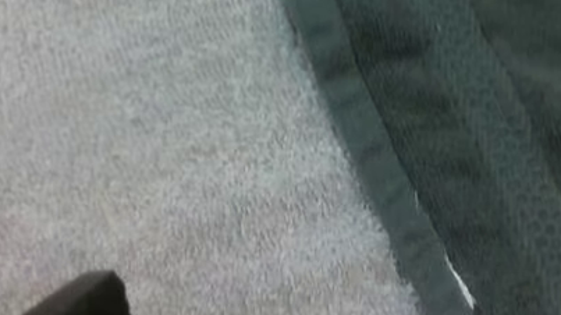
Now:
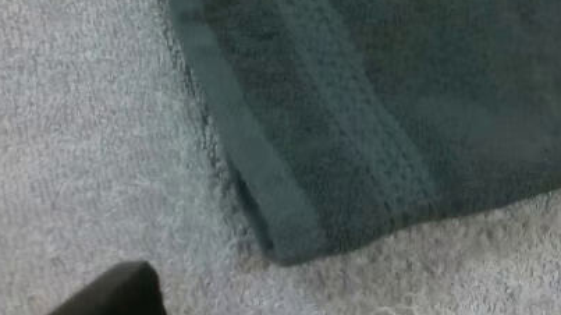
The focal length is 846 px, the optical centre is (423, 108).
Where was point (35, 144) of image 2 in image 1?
[106, 17]
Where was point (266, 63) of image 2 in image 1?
out of view
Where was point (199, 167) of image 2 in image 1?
[263, 30]
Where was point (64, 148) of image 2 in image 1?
[134, 19]
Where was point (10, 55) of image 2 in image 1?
out of view
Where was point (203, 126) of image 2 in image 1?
out of view
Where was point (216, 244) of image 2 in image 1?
[286, 100]
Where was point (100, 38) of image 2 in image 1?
out of view
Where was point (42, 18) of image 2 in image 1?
out of view
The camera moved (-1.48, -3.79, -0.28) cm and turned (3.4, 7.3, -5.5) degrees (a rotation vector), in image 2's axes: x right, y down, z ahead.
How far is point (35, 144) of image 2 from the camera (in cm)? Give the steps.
In image 1: (106, 17)
Lens distortion: small
With the camera's turn undone = (106, 17) rotated by (-3.4, -7.3, 5.5) degrees = (-13, 27)
Disparity in y = 27 - 144 = -117 px
Pixels from centre = 27 - 108 = -81 px
Depth = (focal length * move down - pixels from centre * move ahead) / disparity = (846 * (-3.79) - (-81) * (-0.28)) / (-117) = (-3206.34 - 22.68) / (-117) = -3229.02 / (-117) = 27.6 cm
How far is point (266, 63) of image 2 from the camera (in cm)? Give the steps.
In image 1: out of view, so can't triangulate
Depth by eye ~ 31.7 cm
